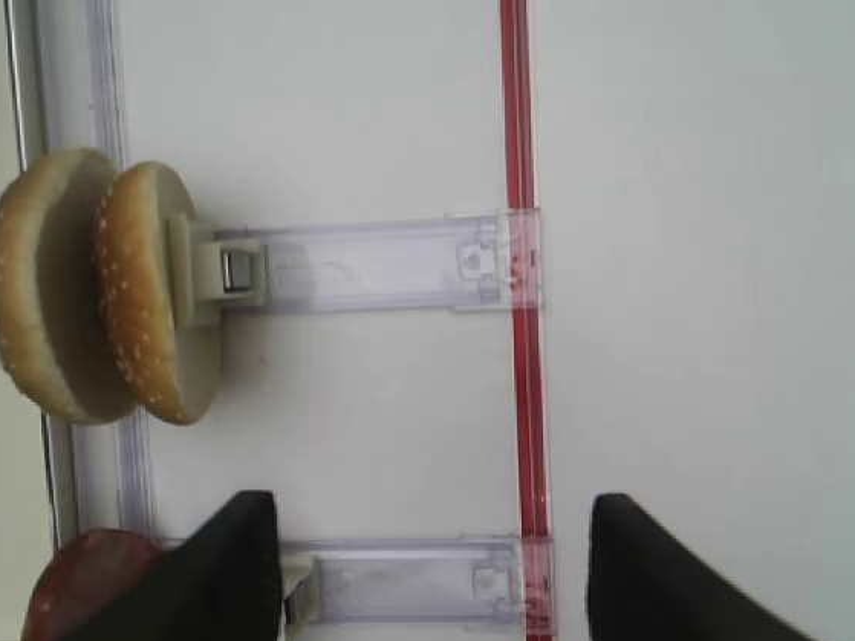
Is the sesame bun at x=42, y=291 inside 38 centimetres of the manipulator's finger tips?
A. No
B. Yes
B
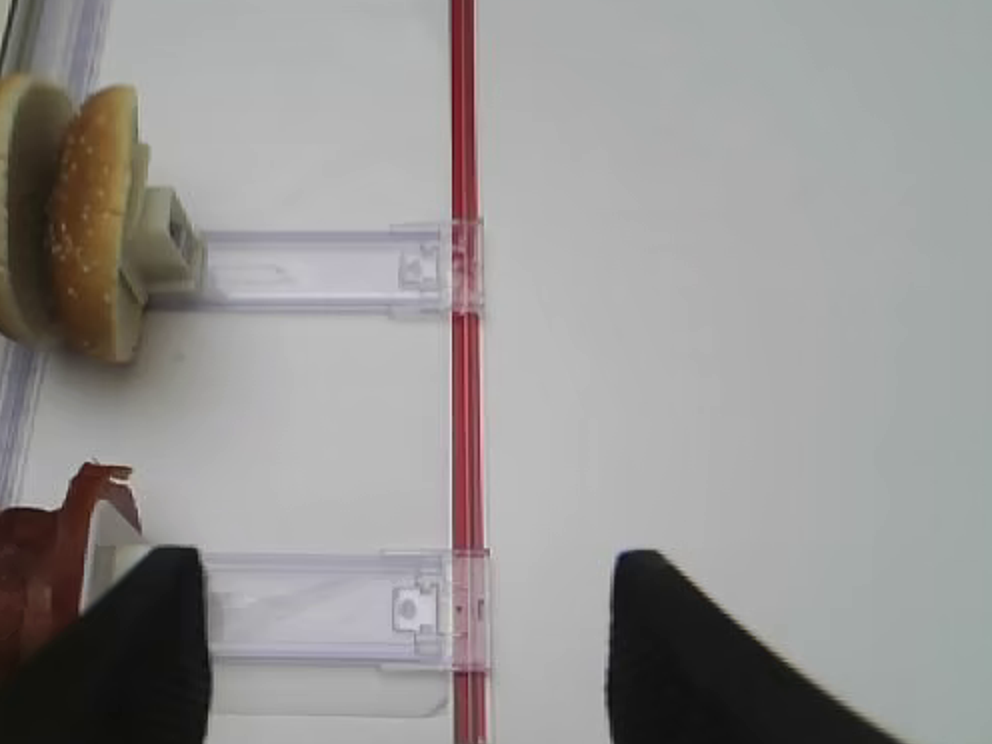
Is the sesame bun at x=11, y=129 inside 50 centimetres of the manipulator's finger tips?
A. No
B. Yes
B
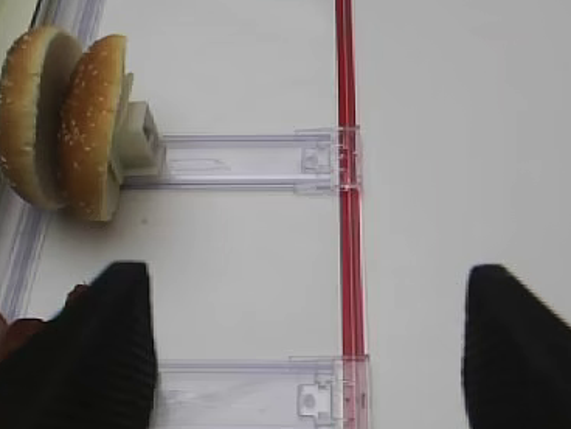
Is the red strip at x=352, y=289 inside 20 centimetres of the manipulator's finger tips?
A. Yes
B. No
B
